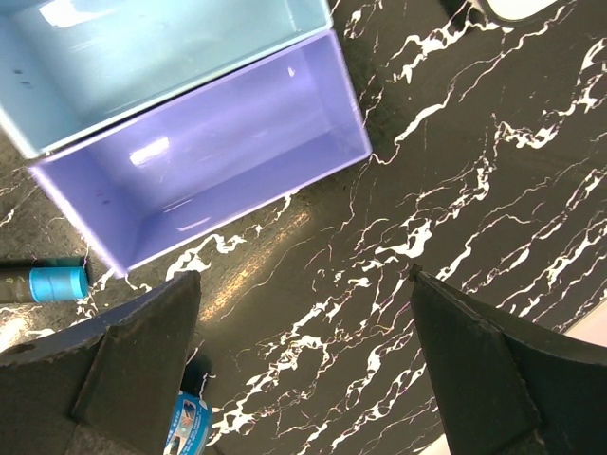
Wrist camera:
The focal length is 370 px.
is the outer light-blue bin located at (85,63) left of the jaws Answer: yes
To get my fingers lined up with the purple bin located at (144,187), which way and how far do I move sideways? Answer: left: 0.116 metres
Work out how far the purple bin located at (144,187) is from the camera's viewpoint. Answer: 0.268 metres
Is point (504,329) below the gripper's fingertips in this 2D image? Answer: yes
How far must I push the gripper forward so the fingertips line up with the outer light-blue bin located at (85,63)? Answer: 0.150 metres
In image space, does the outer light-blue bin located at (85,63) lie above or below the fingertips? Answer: above
